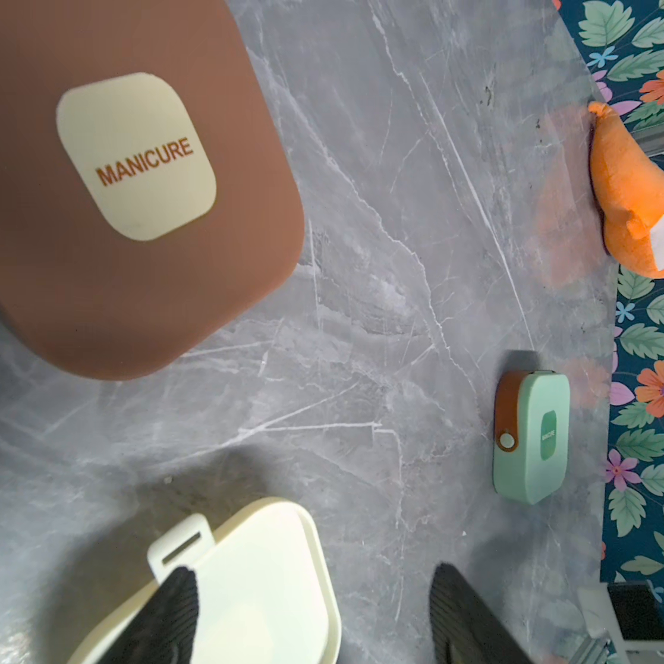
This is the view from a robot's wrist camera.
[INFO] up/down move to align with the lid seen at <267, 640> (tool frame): down by 0.095 m
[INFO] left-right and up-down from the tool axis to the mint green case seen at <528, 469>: right by 0.174 m; down by 0.140 m
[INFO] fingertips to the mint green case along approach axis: 0.196 m
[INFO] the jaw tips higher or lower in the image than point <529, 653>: higher
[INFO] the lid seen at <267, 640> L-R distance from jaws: left by 0.024 m
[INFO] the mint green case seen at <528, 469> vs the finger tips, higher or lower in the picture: higher
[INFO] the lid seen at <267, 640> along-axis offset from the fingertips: 0.042 m
